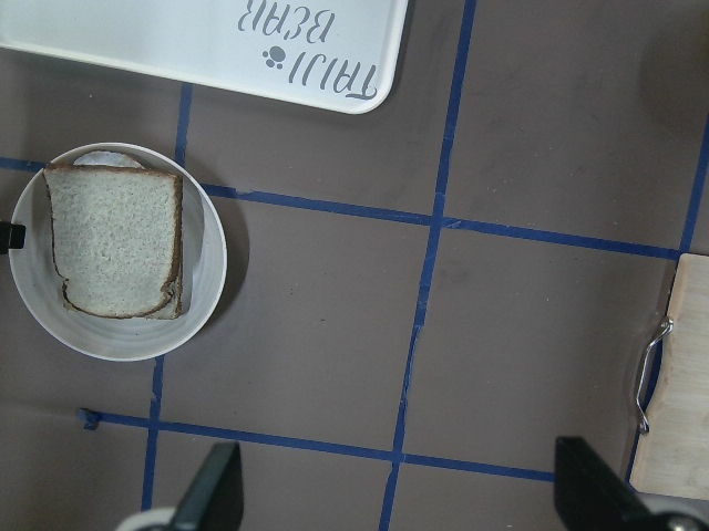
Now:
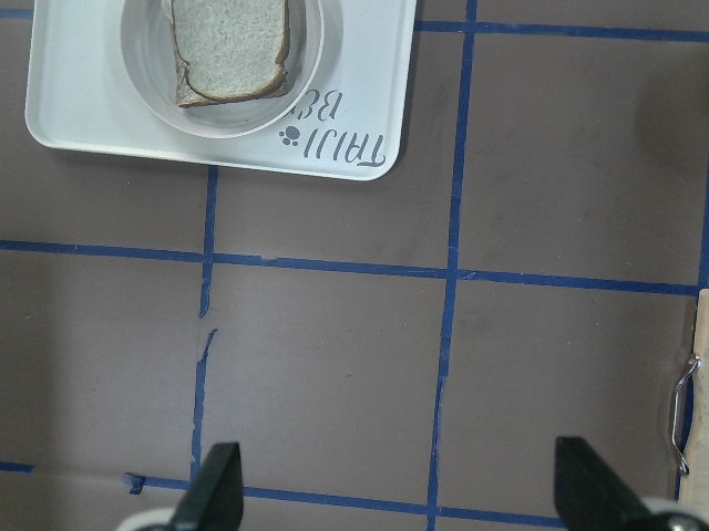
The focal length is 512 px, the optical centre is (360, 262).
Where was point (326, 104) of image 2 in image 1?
[316, 25]
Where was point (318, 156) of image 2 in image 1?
[304, 83]
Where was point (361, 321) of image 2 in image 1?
[339, 264]
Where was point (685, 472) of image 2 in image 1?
[644, 430]
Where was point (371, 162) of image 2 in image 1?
[361, 94]
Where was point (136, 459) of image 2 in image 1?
[92, 394]
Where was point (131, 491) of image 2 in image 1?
[86, 427]
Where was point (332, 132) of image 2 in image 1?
[321, 57]
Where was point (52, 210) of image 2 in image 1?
[1, 120]
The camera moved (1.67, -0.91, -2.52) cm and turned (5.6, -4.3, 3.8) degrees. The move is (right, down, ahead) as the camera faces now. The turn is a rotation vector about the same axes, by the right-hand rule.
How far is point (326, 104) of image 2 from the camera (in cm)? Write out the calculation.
In image 1: (316, 25)
Lens distortion: small
With the camera's turn undone = (316, 25) rotated by (-5.6, 4.3, -3.8) degrees = (342, 86)
Disparity in y = 86 - 104 = -18 px
Pixels from centre = 86 - 262 = -176 px
Depth = (focal length · move down - pixels from centre · move ahead) / disparity = (512 · (-0.91) - (-176) · (-2.52)) / (-18) = (-465.92 - 443.52) / (-18) = -909.44 / (-18) = 50.5 cm
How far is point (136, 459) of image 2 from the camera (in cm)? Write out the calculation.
In image 1: (92, 394)
Lens distortion: small
With the camera's turn undone = (92, 394) rotated by (-5.6, 4.3, -3.8) degrees = (142, 460)
Disparity in x = 142 - 136 = 6 px, too small to triangulate
Depth ≈ 53.7 cm
